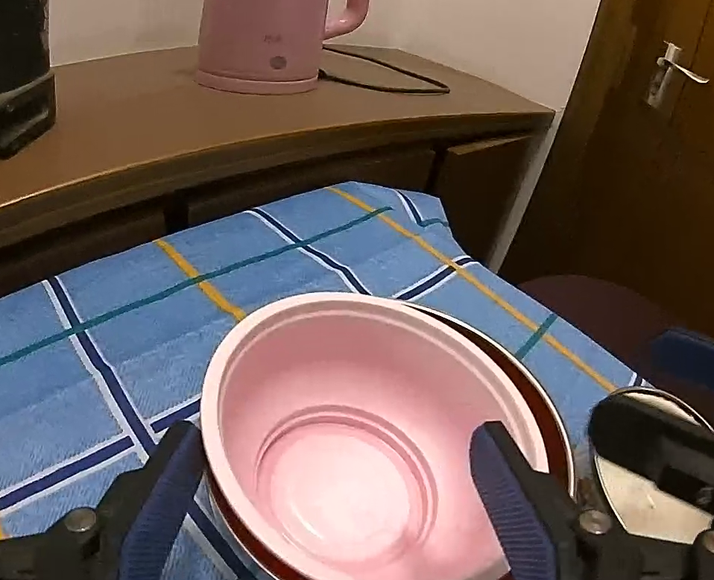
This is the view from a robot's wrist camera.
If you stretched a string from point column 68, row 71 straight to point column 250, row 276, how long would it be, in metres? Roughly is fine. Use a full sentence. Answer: The direct distance between point column 68, row 71 and point column 250, row 276 works out to 0.45 metres.
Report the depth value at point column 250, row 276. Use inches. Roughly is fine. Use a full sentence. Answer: The depth of point column 250, row 276 is 11 inches.
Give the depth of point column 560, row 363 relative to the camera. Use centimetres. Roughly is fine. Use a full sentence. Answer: Relative to the camera, point column 560, row 363 sits at a depth of 27 centimetres.
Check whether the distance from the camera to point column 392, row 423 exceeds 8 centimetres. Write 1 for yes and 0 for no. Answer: 1
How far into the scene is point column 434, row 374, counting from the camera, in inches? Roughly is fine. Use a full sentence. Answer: Along the camera's viewing axis, point column 434, row 374 is 7 inches out.
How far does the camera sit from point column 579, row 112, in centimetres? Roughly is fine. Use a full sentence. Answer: Looking through the camera, point column 579, row 112 is about 70 centimetres away.
